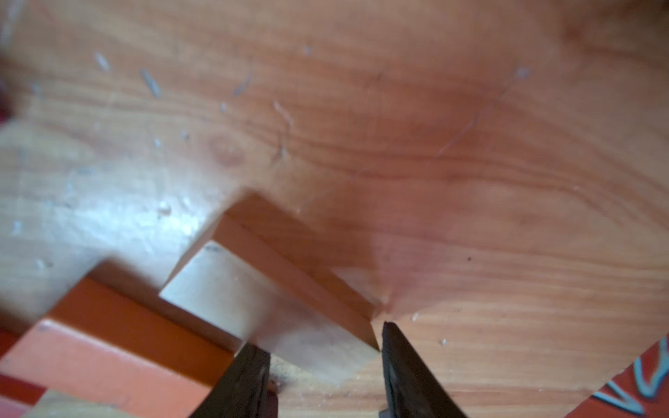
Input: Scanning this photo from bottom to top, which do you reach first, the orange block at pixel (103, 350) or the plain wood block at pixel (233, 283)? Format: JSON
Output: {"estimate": "the orange block"}
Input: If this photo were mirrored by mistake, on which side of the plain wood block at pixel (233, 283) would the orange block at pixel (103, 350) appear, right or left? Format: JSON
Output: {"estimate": "right"}
